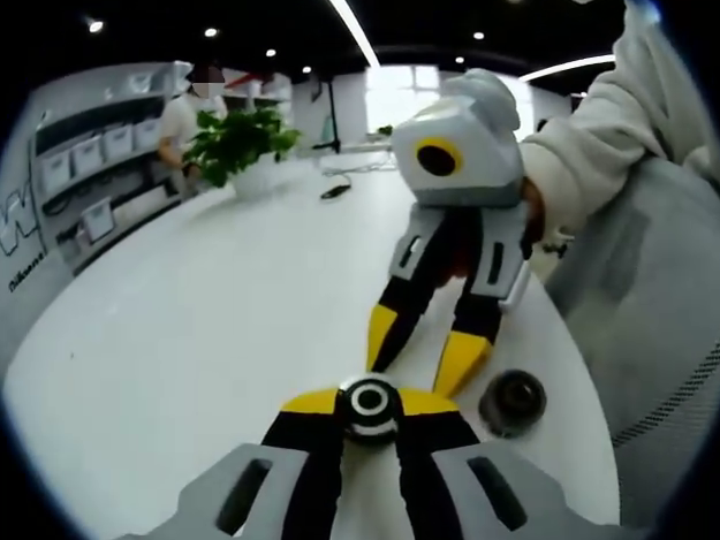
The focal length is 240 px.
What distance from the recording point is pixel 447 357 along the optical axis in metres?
0.118

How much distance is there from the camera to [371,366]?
14.8 centimetres

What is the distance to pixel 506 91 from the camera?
95 mm

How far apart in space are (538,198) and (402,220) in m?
0.255

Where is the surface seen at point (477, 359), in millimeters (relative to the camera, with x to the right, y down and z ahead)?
(60, 46, 109)

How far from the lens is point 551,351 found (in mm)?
143

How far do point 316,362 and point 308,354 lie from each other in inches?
0.41

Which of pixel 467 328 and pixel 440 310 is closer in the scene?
pixel 467 328

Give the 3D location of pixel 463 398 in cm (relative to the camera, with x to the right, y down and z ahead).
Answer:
(6.5, 8.1, 12.9)

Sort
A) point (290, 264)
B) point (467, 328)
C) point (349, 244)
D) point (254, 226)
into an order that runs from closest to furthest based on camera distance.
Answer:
point (467, 328), point (290, 264), point (349, 244), point (254, 226)

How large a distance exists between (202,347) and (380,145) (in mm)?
3198

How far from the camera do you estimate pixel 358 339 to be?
7.25 inches

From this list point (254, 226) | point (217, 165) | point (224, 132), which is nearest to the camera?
point (254, 226)

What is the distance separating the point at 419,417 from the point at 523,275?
0.299ft

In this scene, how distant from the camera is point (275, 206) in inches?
21.25

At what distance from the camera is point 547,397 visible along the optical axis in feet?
0.369

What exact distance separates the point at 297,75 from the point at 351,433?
5725mm

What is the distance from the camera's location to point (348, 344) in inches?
7.05

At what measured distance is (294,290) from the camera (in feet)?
0.804

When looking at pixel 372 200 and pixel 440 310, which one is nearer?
pixel 440 310

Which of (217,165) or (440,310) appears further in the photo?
(217,165)

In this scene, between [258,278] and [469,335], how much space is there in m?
0.237

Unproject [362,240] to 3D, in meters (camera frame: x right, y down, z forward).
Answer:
(0.003, -0.041, 0.335)
